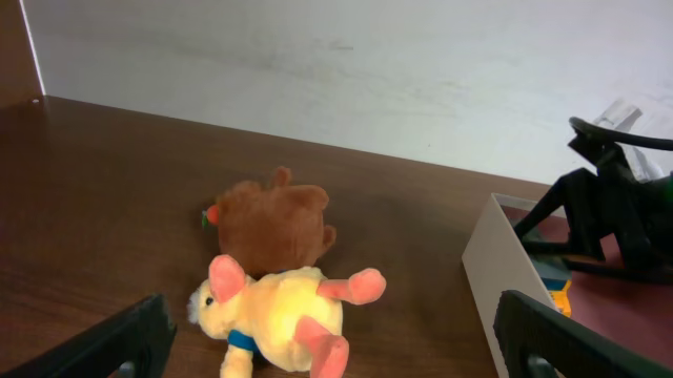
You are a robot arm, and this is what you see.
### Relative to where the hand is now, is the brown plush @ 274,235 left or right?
left

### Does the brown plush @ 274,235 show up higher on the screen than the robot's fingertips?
yes

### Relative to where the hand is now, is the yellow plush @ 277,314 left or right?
left

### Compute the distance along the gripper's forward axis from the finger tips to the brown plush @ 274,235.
~7 inches

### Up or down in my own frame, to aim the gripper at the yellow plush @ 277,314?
down

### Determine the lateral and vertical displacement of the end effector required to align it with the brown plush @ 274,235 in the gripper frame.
2 inches to the left, 4 inches down

